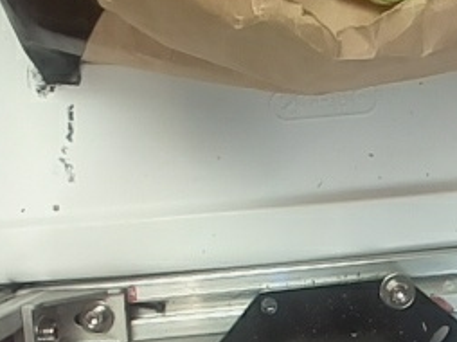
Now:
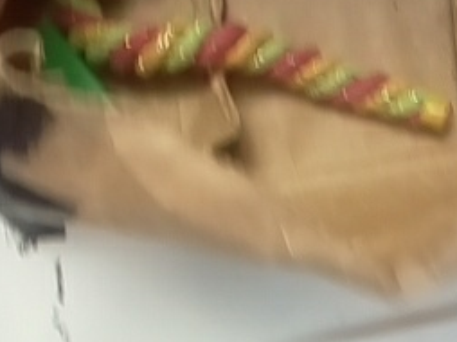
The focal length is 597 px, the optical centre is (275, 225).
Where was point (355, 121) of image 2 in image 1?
[349, 5]
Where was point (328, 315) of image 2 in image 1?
[307, 179]
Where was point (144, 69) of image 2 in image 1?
out of view
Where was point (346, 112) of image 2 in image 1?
out of view
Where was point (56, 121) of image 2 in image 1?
out of view
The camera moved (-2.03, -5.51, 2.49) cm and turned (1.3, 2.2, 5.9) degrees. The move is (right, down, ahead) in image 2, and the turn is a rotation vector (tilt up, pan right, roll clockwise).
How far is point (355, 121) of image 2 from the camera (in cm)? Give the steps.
Same point in image 1: (349, 5)
Lens distortion: small
Corrected for the turn = (349, 5) rotated by (-1.3, -2.2, -5.9) degrees = (303, 16)
Shift in y = 16 − 121 = -105 px
Pixels from centre = 16 − 225 = -209 px
Depth = (focal length × move down − pixels from centre × move ahead) / shift = (597 × (-5.51) − (-209) × 2.49) / (-105) = (-3289.47 − (-520.41)) / (-105) = -2769.06 / (-105) = 26.4 cm
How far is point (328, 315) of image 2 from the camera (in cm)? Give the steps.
Same point in image 1: (307, 179)
Lens distortion: small
Corrected for the turn = (307, 179) rotated by (-1.3, -2.2, -5.9) degrees = (280, 191)
Shift in y = 191 − 315 = -124 px
Pixels from centre = 191 − 225 = -34 px
Depth = (focal length × move down − pixels from centre × move ahead) / shift = (597 × (-5.51) − (-34) × 2.49) / (-124) = (-3289.47 − (-84.66)) / (-124) = -3204.81 / (-124) = 25.8 cm
